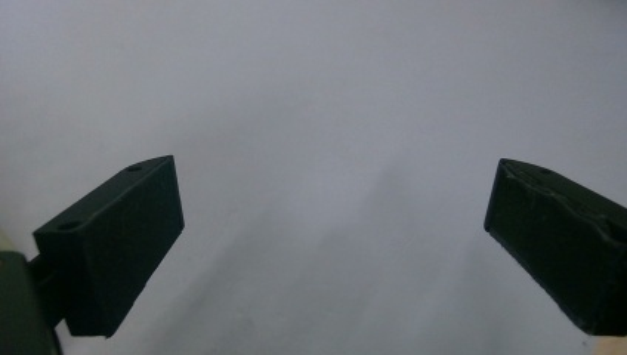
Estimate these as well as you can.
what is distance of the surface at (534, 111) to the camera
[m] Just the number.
0.174
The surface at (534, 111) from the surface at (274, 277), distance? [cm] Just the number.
16.3
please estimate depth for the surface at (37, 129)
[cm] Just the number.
15.1
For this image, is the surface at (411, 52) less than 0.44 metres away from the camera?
Yes
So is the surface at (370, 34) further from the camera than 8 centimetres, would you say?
Yes
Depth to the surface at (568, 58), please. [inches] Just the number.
7.8
